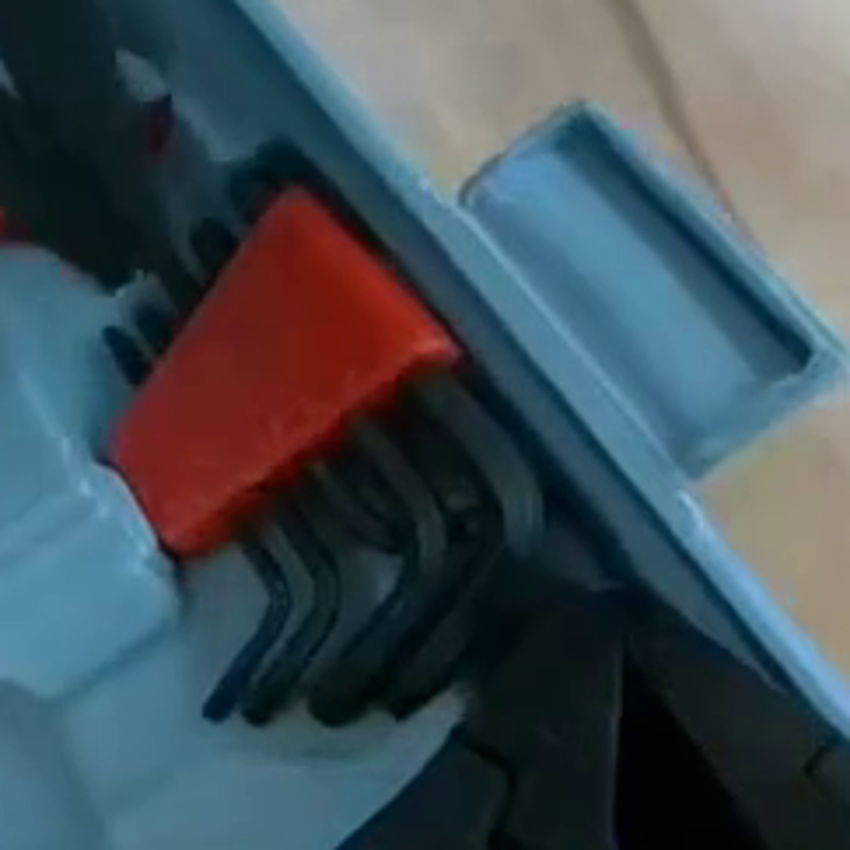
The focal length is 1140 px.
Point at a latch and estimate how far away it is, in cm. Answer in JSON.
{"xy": [655, 267], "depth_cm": 11.0}
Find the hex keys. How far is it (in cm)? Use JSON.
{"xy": [400, 554], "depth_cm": 11.5}
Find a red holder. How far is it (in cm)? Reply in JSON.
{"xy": [274, 365], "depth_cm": 11.7}
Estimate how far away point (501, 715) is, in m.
0.077
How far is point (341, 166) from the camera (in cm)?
12.5
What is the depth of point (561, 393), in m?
0.106
